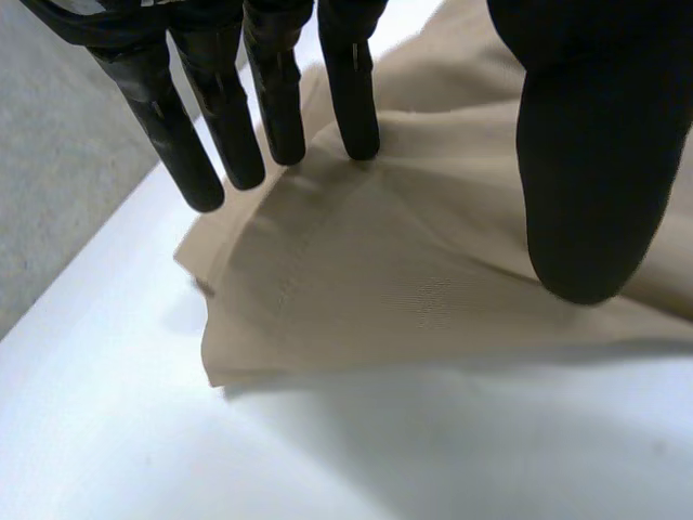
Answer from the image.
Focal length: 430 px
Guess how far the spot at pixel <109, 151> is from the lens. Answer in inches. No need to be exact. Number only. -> 20
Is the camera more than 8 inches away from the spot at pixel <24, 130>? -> yes
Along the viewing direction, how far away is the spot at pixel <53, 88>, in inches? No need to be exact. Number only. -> 19
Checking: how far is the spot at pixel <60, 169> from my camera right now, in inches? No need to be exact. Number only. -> 19
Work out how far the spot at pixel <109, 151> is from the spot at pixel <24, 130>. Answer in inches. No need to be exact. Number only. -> 3
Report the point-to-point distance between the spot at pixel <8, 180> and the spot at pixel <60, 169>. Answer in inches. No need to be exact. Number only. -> 2
